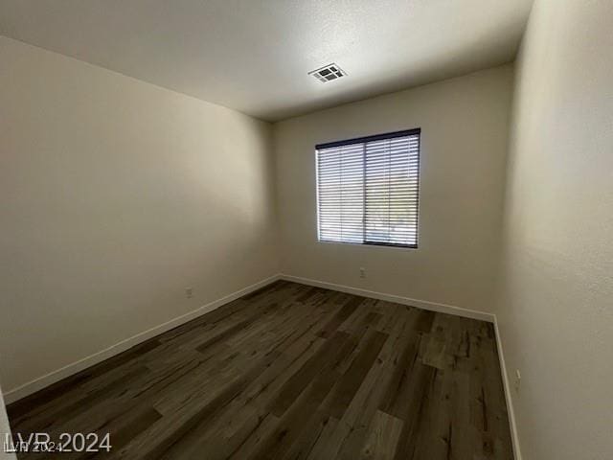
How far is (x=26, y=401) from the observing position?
177 cm

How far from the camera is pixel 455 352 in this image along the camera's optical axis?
7.02 feet

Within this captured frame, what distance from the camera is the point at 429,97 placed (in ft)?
8.77

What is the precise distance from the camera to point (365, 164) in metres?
3.19

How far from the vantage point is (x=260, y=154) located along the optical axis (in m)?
3.73

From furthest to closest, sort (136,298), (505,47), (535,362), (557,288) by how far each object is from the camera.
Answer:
(136,298)
(505,47)
(535,362)
(557,288)

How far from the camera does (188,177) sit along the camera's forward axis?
2809 mm

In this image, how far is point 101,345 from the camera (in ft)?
7.19

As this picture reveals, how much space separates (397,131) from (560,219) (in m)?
2.30

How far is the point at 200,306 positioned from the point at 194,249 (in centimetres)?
72

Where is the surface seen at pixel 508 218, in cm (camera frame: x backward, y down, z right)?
(-208, -10, 174)

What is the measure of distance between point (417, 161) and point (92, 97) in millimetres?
3246

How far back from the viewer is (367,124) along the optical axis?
10.1 ft

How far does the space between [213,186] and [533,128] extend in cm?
303

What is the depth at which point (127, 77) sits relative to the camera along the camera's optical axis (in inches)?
89.4

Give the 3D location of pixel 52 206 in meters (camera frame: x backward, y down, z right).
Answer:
(-1.91, -0.19, -2.02)

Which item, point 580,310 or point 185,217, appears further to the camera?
point 185,217

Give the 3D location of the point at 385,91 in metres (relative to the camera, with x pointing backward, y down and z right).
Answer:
(-2.84, -1.63, 0.93)

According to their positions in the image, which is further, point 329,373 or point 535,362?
point 329,373

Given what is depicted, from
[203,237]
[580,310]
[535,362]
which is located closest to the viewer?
[580,310]

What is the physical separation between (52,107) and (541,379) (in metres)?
3.48

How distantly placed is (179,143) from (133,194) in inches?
29.6

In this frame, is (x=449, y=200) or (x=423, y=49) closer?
(x=423, y=49)
